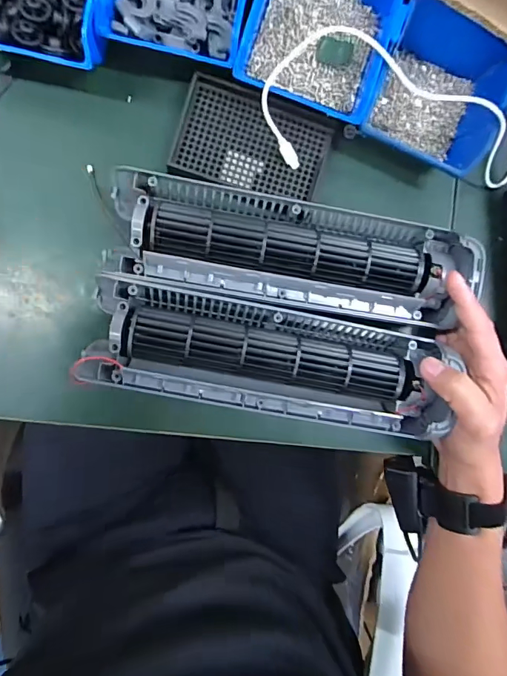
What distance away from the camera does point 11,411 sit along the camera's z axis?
0.401m

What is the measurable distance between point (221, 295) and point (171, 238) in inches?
2.37

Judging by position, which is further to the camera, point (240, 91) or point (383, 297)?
point (240, 91)

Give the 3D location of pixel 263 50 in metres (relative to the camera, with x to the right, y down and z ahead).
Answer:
(0.009, -0.254, 0.377)

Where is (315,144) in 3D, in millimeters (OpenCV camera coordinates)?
(57, -180, 395)

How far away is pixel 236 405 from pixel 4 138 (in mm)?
366

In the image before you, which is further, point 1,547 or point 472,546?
point 1,547

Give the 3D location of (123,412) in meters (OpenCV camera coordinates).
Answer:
(-0.137, 0.079, 0.450)

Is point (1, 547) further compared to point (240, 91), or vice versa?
point (1, 547)

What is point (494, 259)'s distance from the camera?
0.438m

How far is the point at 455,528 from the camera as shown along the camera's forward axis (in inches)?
15.00

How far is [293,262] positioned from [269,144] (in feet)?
0.402

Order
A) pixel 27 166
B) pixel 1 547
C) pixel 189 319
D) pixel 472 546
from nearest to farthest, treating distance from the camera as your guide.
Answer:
pixel 189 319, pixel 472 546, pixel 27 166, pixel 1 547

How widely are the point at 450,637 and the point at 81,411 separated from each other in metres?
0.413

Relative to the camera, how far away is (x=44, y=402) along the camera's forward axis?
418mm

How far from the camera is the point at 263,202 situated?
0.358 metres

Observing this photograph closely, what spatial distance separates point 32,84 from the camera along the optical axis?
1.274 feet

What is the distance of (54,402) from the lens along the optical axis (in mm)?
423

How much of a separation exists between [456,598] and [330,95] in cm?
47.3

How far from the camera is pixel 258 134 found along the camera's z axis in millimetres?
389

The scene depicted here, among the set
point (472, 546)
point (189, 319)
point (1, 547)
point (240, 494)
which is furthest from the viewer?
point (1, 547)

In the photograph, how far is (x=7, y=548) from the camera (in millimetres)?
598

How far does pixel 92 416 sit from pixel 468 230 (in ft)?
1.445
